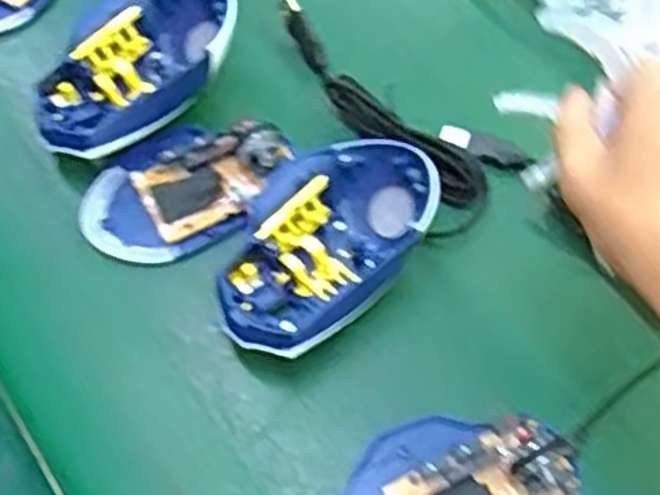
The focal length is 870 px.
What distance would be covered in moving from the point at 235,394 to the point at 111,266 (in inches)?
3.70

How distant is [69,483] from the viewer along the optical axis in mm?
391

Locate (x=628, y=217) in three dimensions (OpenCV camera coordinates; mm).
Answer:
(108, -11, 311)

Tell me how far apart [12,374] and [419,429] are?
7.62 inches

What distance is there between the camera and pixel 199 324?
0.422 meters

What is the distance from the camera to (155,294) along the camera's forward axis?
1.421 ft

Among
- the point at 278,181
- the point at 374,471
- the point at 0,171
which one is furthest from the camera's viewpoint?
the point at 0,171

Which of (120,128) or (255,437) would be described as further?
(120,128)

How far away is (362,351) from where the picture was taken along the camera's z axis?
427 mm

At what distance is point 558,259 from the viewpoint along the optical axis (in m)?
0.452

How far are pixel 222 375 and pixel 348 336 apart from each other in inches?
2.55

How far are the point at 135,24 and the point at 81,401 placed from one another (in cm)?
20.6

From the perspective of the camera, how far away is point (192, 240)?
444mm

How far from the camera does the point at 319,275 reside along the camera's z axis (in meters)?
0.423

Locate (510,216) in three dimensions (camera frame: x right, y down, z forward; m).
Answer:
(0.096, -0.016, 0.459)

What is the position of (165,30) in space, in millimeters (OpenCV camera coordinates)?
(-91, -120, 488)

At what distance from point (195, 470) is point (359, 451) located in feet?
0.243

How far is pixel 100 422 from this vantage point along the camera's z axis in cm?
40.5

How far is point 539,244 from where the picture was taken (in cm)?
45.6

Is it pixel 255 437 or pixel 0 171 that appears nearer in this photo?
pixel 255 437

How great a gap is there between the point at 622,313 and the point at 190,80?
0.826ft

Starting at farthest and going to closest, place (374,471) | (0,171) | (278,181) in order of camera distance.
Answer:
(0,171), (278,181), (374,471)
